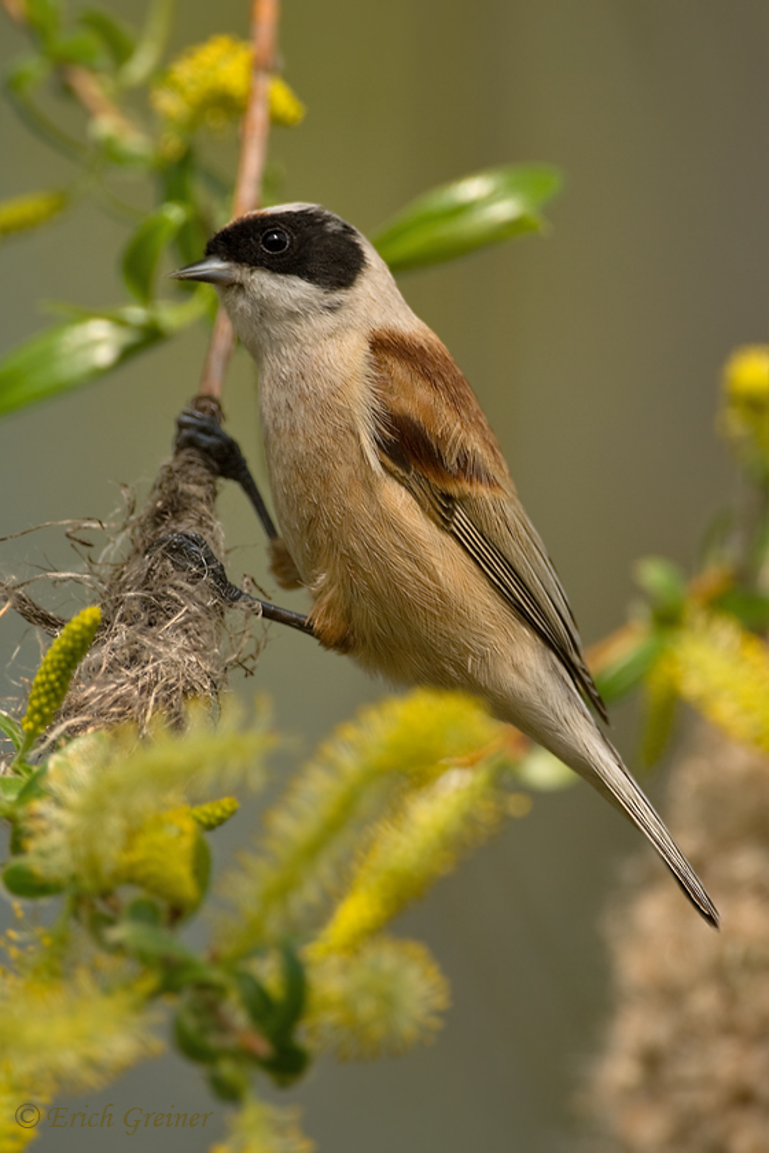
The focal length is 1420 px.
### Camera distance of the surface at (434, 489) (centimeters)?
Around 17 centimeters.

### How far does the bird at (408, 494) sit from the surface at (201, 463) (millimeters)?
Roughly 25 millimeters.

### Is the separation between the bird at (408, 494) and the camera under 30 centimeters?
yes

